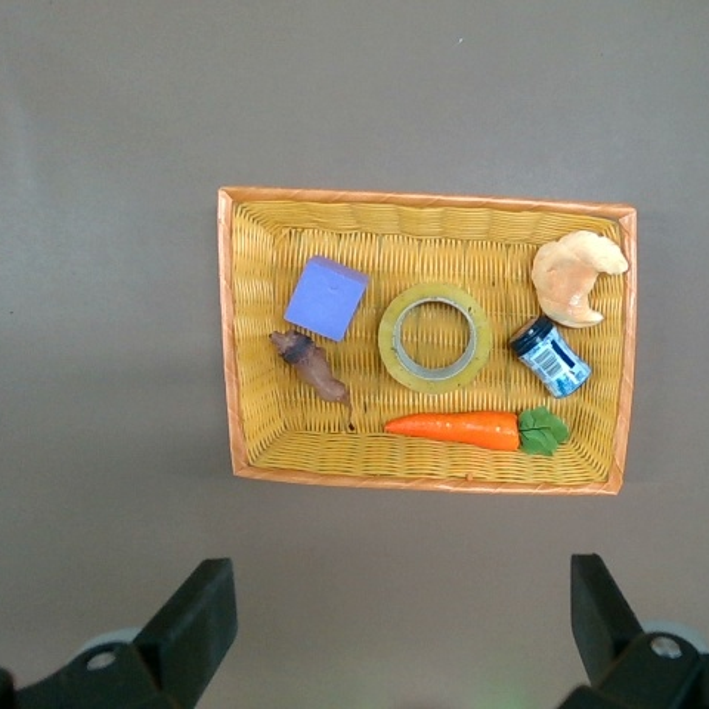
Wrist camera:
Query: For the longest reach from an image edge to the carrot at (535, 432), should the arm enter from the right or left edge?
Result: left
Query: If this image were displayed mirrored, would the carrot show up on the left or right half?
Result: left
